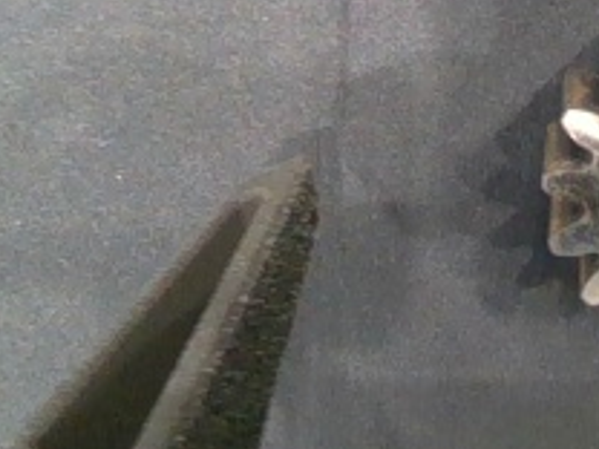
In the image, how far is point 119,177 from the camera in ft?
0.504

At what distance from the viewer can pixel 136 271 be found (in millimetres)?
159

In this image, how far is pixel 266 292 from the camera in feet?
0.365

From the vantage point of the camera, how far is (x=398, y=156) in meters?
0.141

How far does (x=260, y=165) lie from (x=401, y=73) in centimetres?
2.6

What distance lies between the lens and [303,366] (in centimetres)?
15.8

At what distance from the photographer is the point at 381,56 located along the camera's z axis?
0.136 metres

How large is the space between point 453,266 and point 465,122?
2.3cm

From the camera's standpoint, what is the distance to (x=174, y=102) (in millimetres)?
147

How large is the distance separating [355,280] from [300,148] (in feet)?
0.074

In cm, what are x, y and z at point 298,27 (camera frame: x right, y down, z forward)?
(0.0, -2.8, 13.8)

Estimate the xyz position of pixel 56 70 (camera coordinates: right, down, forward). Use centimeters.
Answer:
(-3.3, -2.2, 15.0)

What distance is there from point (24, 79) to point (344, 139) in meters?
0.047

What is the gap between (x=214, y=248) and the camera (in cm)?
11.2

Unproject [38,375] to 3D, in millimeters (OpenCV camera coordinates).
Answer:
(-41, 25, 171)

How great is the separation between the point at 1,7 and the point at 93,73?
0.049ft

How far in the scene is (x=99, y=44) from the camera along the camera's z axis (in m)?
0.147
